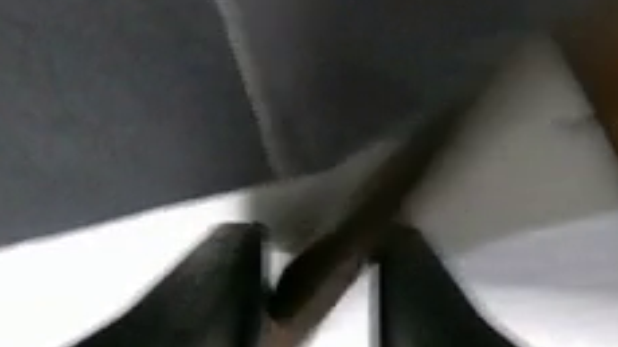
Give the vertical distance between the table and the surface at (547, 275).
0.0 centimetres.

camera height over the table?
9.6 centimetres.

